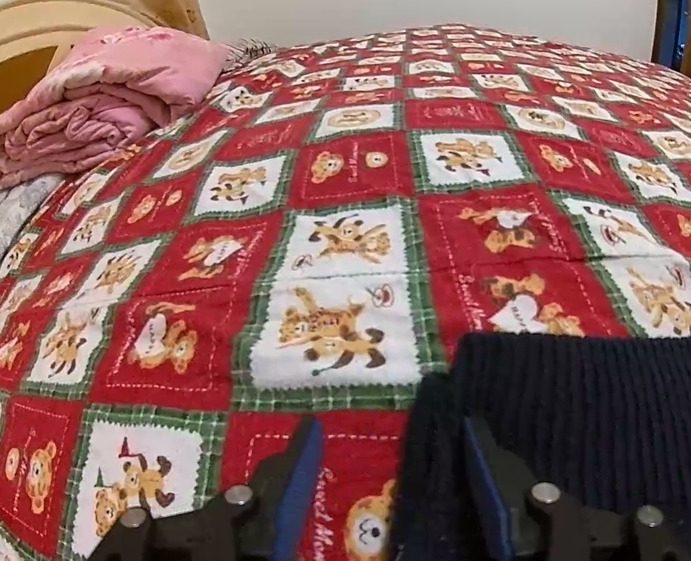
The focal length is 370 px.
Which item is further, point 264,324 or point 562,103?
point 562,103

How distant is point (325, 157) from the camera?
307mm

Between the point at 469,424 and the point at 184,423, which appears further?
the point at 184,423

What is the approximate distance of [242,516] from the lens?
65 mm

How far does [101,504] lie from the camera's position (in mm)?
121

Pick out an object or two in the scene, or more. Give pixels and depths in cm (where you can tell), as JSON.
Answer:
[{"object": "small dark navy knit sweater", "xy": [667, 419], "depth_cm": 9.1}, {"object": "folded pink quilt", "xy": [97, 103]}, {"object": "red bear-patterned bedspread", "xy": [339, 211], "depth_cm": 24.9}]

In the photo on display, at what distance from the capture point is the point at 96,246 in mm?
301

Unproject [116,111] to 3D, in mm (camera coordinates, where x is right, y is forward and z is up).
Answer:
(-398, 494, 303)

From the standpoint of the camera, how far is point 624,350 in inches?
4.71

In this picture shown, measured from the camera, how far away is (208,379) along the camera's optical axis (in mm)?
163

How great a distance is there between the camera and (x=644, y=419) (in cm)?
9.5

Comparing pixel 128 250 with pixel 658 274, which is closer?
pixel 658 274

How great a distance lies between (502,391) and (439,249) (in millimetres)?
103

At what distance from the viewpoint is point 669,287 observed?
157 millimetres

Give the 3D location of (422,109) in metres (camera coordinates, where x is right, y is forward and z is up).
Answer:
(0.076, 0.354, 0.183)

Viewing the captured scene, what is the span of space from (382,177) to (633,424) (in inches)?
9.03

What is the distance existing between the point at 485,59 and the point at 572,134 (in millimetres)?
380

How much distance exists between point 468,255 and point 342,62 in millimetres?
626
